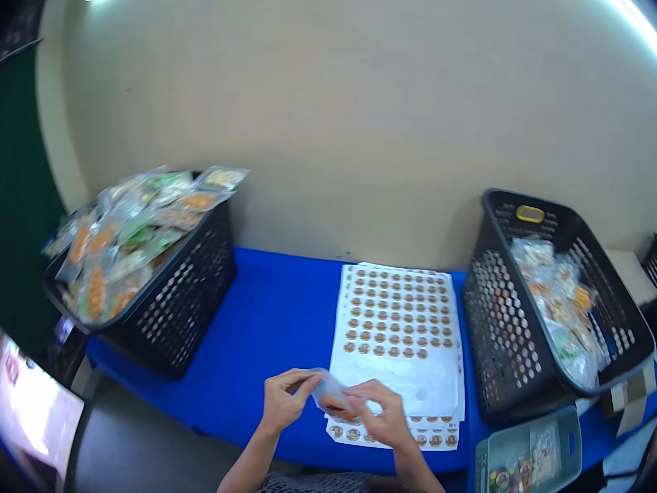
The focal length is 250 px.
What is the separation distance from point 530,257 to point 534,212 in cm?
13.9

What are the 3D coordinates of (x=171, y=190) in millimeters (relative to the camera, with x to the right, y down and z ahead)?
(-419, -143, 562)

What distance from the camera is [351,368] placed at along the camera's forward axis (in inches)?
22.34

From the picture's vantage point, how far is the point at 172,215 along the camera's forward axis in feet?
1.598

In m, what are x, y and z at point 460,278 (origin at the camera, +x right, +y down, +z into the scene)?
(0.446, 0.113, 0.771)

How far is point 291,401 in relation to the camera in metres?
0.291

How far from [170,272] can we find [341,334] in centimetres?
44.9

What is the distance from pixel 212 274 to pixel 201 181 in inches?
9.94

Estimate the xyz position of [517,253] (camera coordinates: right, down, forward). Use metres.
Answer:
(0.563, 0.027, 0.600)

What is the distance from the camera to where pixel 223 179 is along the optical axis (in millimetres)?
598

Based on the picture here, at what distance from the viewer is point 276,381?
0.301 metres

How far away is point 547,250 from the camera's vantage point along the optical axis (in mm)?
563

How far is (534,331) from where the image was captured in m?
0.280

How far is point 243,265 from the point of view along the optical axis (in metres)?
0.830

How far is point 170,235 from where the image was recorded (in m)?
0.466

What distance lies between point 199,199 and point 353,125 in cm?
46.1
